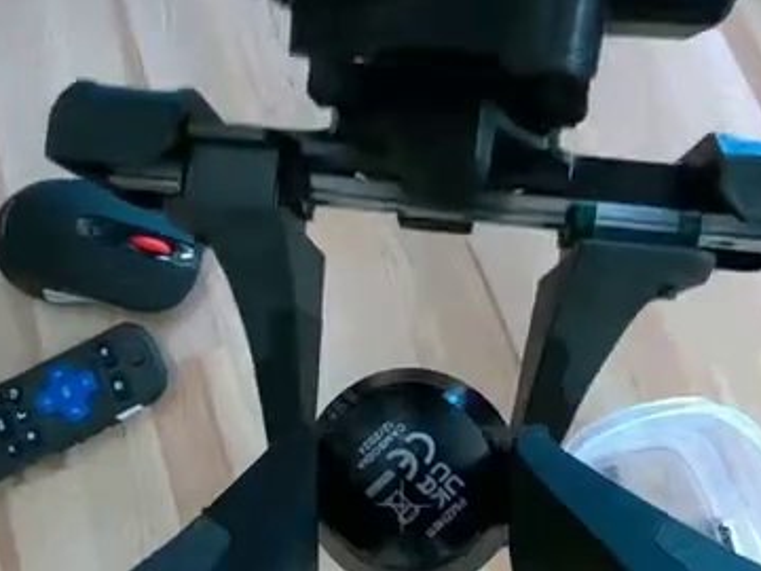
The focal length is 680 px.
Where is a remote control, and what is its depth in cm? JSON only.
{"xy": [89, 388], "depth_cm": 28.3}
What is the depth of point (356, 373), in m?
0.31
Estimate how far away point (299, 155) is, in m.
0.16
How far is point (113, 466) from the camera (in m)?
0.30
